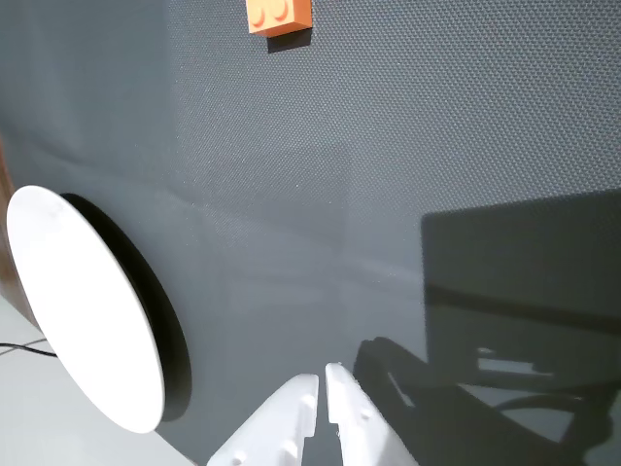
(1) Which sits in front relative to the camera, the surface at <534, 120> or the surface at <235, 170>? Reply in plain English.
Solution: Comparing the surface at <534, 120> and the surface at <235, 170>, the smaller distance from the camera belongs to the surface at <534, 120>.
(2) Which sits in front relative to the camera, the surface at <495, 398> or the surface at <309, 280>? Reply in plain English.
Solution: Comparing the surface at <495, 398> and the surface at <309, 280>, the smaller distance from the camera belongs to the surface at <495, 398>.
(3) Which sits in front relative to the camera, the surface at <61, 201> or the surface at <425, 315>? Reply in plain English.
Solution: Comparing the surface at <61, 201> and the surface at <425, 315>, the smaller distance from the camera belongs to the surface at <425, 315>.
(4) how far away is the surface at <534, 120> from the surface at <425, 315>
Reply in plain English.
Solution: The straight-line distance between the surface at <425, 315> and the surface at <534, 120> is 6.0cm.
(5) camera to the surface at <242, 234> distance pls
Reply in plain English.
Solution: The camera is separated from the surface at <242, 234> by 14.4cm.
